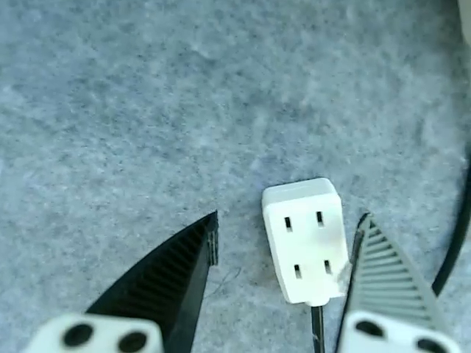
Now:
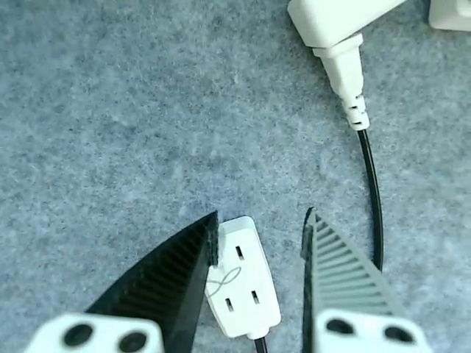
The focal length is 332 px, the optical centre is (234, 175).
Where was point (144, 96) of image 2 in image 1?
[232, 23]
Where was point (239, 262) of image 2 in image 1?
[317, 228]
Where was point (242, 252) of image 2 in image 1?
[322, 218]
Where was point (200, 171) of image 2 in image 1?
[282, 122]
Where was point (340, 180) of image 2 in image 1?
[439, 148]
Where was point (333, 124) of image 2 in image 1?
[449, 82]
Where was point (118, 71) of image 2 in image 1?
out of view
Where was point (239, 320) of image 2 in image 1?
[303, 288]
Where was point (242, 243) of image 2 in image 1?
[323, 208]
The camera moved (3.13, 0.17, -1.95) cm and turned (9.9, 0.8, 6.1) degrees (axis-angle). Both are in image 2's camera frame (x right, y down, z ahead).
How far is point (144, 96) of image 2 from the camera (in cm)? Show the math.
Match in image 1: (232, 23)
Lens distortion: small
Without the rotation = (232, 23) rotated by (-9.9, -0.8, -6.1) degrees = (215, 89)
Parallax in x = 215 - 144 = 71 px
Pixels from centre = 215 - 234 = -19 px
Depth = (focal length * move right - pixels from centre * move ahead) / parallax = (332 * 3.13 - (-19) * (-1.95)) / 71 = (1039.16 - 37.05) / 71 = 1002.11 / 71 = 14.1 cm
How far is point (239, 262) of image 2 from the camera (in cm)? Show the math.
Match in image 1: (317, 228)
Lens distortion: small
Without the rotation = (317, 228) rotated by (-9.9, -0.8, -6.1) degrees = (324, 279)
Parallax in x = 324 - 239 = 85 px
Pixels from centre = 324 - 234 = 90 px
Depth = (focal length * move right - pixels from centre * move ahead) / parallax = (332 * 3.13 - 90 * (-1.95)) / 85 = (1039.16 - (-175.5)) / 85 = 1214.66 / 85 = 14.3 cm
